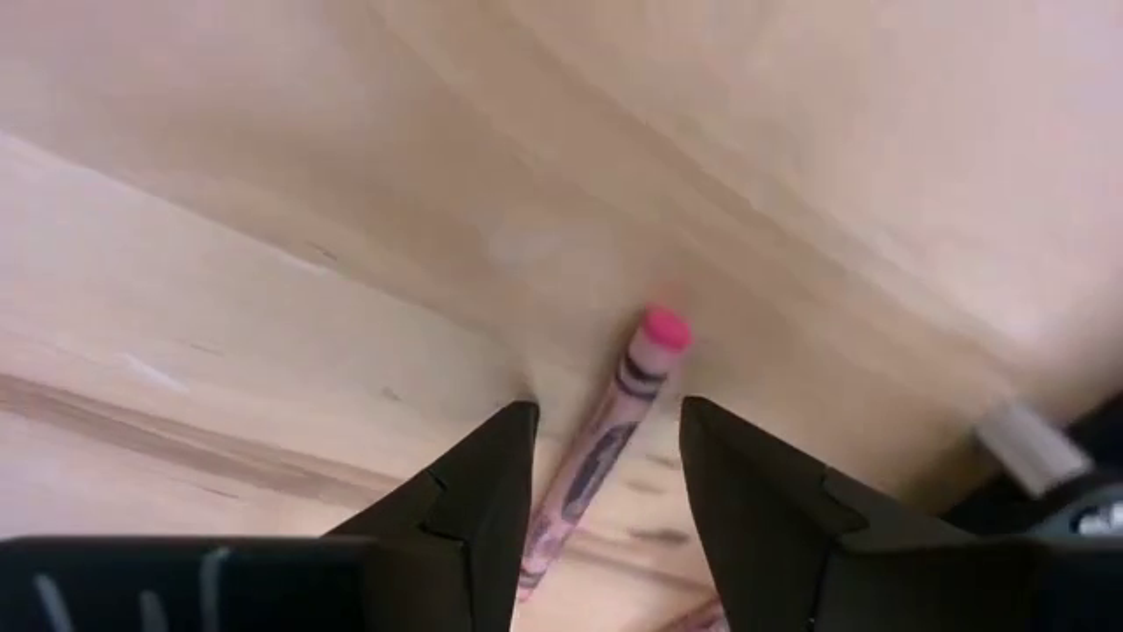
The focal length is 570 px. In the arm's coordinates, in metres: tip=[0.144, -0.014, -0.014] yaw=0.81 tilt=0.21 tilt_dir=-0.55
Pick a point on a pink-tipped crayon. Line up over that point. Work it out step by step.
Pink-tipped crayon: pixel (660, 339)
Where the gripper would land: (613, 417)
Offset right in the picture ≈ 0.006 m
Offset up in the picture ≈ 0.020 m
Picture right, in the arm's axes = (cos(yaw), sin(yaw)) = (cos(0.81), sin(0.81)) = (0.689, 0.724)
Picture up, in the arm's axes = (-sin(yaw), cos(yaw)) = (-0.724, 0.689)
Move = offset right · picture right + offset up · picture up = 0.006 · (0.689, 0.724) + 0.020 · (-0.724, 0.689) = (-0.010, 0.018) m
Goal = tip + move = (0.144, -0.014) + (-0.010, 0.018) = (0.134, 0.004) m
Distance to move = √((-0.010)² + 0.018²) = 0.021 m
Lined up already (within 0.02 m)? 0.021 ≥ 0.02, so no
